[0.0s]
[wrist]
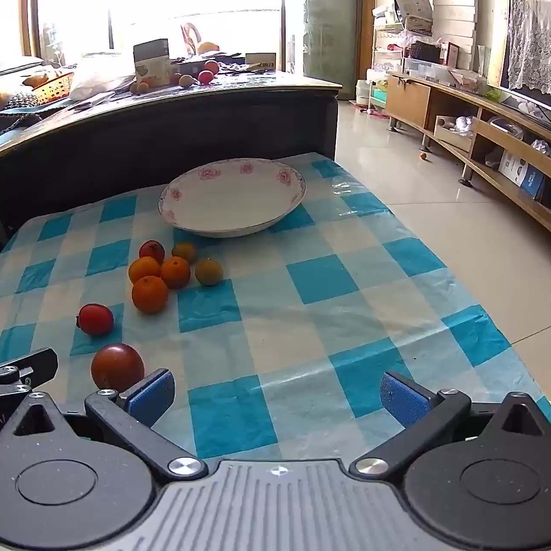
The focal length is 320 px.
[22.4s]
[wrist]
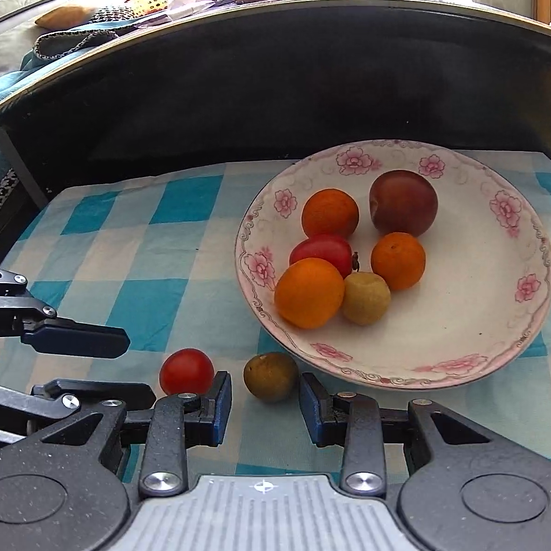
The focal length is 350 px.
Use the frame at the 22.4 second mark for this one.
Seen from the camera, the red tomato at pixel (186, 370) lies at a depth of 0.150 m.
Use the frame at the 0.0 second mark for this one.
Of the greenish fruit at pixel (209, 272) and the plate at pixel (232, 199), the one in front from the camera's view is the greenish fruit.
